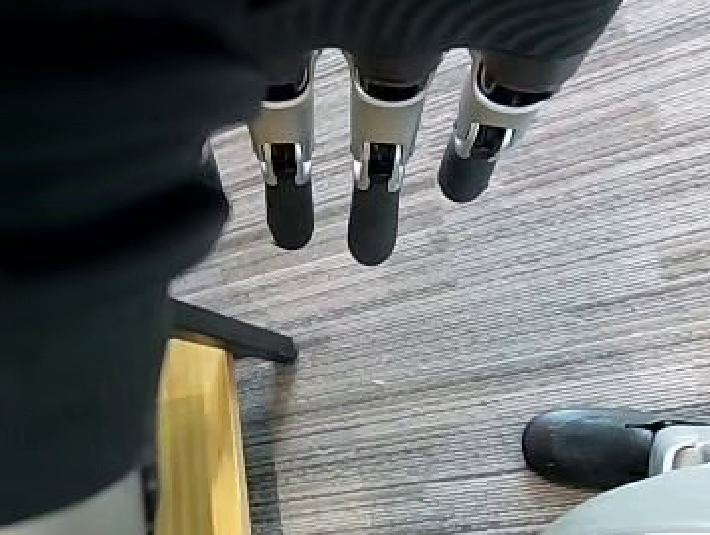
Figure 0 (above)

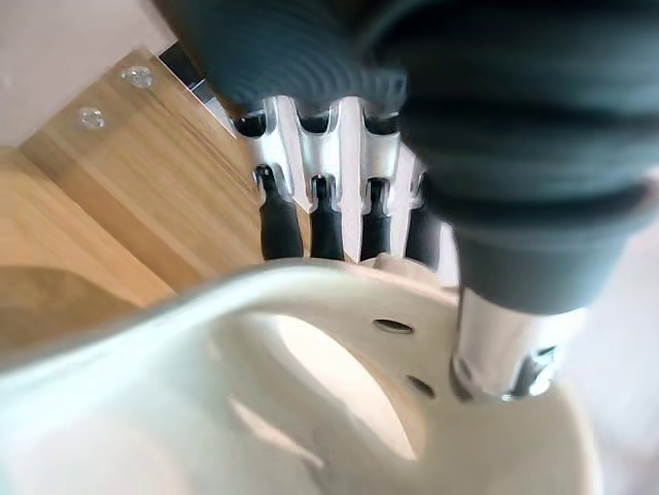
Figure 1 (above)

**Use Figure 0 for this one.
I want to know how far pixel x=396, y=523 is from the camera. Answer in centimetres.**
54.5 centimetres

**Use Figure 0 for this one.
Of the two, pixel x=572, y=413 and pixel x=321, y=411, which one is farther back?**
pixel x=321, y=411

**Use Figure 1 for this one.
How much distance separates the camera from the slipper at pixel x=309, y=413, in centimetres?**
13.5 centimetres

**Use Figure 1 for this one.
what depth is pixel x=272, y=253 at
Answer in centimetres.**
12.8 centimetres

